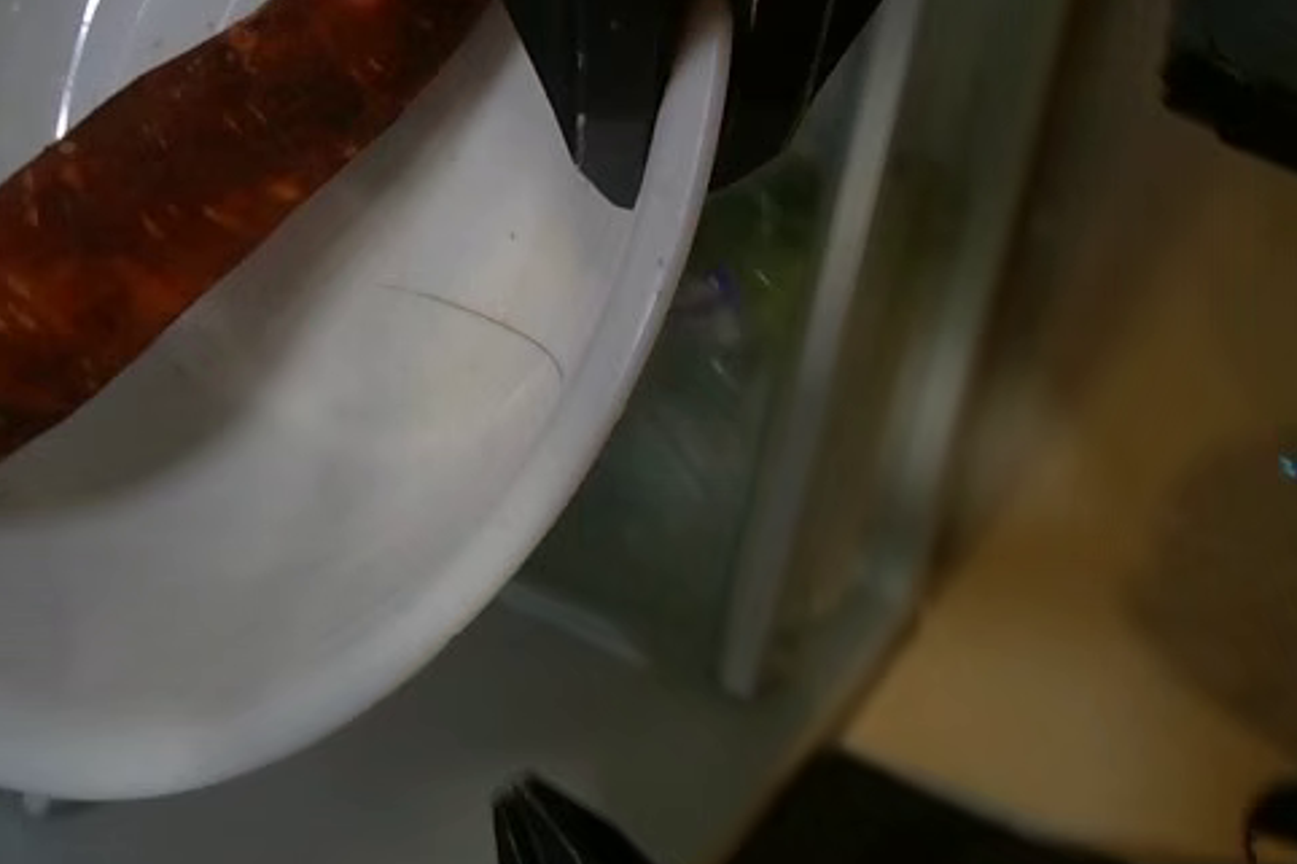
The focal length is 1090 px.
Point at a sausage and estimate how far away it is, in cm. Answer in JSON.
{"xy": [103, 238], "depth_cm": 11.6}
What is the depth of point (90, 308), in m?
0.118
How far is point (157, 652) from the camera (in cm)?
11.8
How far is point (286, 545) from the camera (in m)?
0.129
